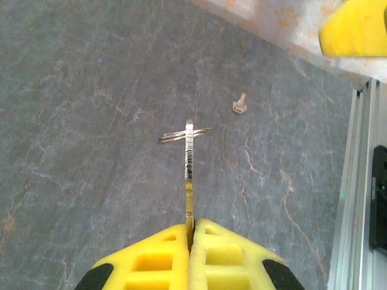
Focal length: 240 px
how far the spot at x=376, y=168 from the spot at x=146, y=139
In centimeters, please. Leave out the unit.

38.6

Along the viewing direction, how far away is the spot at x=277, y=261? In centimeters, please. Leave out the unit.

6.2

please estimate depth for the spot at x=28, y=98
In centimeters, please. Leave out the unit.

33.7

Depth to the spot at x=146, y=139, please. In centimeters, please. Leave out the unit.

34.3

What's the range from the camera to the spot at x=239, y=135? In centimeters, please. Leave out the unit.

38.3

Say which is more distant from the camera: the spot at x=237, y=149 or the spot at x=151, y=27.

spot at x=151, y=27

What distance separates the spot at x=376, y=168 from the camera? In centimeters, please. Leave out the unit.

40.0

